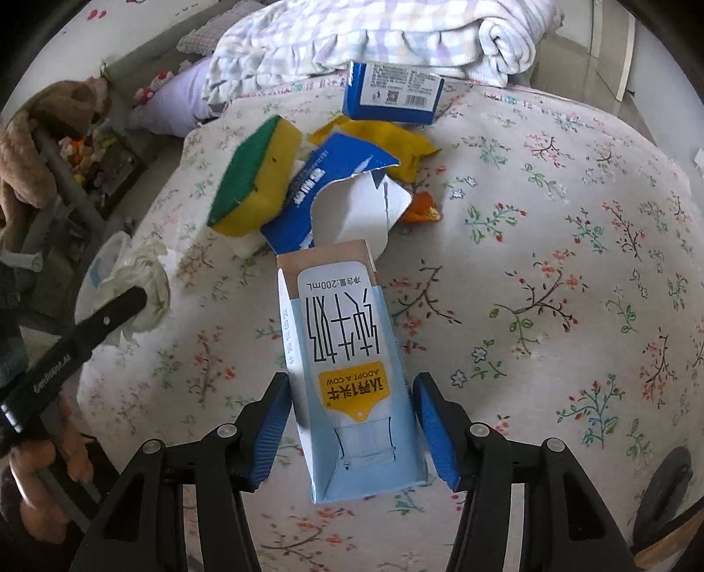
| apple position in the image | not in the image |
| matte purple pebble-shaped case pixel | not found |
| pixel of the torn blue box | <334, 188> |
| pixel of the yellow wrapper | <391, 141> |
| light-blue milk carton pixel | <352, 365> |
